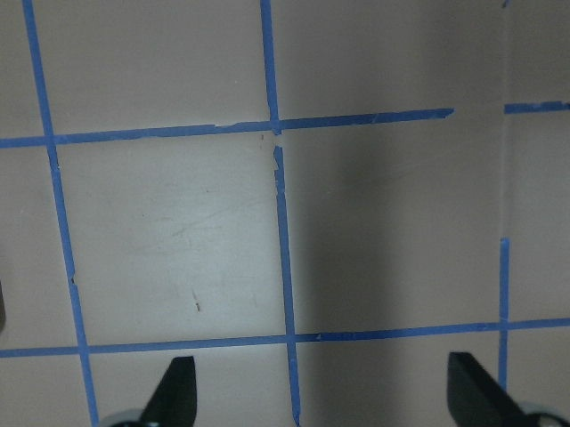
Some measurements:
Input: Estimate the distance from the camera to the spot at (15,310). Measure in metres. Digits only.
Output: 0.471
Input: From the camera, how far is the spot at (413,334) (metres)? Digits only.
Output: 0.470
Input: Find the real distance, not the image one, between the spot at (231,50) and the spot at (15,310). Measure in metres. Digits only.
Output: 0.379
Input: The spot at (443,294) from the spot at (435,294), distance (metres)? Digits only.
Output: 0.008
